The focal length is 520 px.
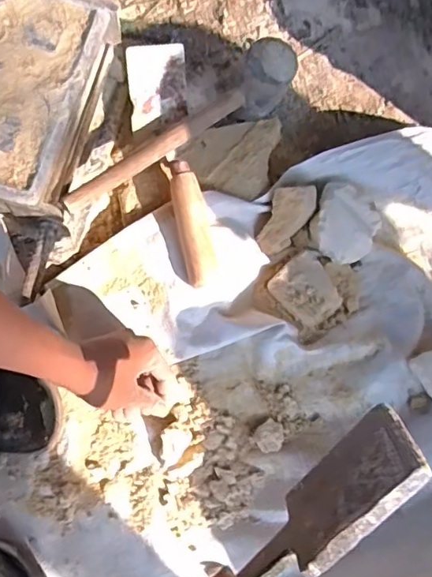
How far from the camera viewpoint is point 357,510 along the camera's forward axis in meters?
0.298

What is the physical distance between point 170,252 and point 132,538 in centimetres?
30.4

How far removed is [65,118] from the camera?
0.490 meters

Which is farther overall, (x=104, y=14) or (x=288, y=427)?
(x=288, y=427)

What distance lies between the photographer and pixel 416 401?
1.988 feet

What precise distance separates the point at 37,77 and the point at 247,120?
24.9cm

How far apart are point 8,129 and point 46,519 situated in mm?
394

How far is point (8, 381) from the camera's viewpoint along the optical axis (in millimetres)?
519

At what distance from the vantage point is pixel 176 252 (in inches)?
22.31

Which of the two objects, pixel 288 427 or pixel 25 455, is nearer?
pixel 25 455

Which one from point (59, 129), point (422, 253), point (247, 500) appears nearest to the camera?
point (59, 129)

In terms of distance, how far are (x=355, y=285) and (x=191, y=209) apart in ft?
0.687

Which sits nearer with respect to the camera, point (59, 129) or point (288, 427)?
point (59, 129)

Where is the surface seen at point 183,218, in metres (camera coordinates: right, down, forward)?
(-0.038, -0.072, 0.554)

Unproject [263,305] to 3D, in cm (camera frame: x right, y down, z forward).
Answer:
(4.8, 2.1, 60.7)

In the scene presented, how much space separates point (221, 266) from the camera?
57.8cm

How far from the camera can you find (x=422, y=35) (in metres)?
0.718

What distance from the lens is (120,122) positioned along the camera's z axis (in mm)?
629

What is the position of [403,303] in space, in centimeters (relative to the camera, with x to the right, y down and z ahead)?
(20.1, 1.9, 63.4)

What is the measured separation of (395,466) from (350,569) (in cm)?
29.7

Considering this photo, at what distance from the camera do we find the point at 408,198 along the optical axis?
2.055ft

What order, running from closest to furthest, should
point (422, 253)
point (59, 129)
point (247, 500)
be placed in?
point (59, 129) → point (247, 500) → point (422, 253)

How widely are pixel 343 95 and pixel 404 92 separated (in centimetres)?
7.4
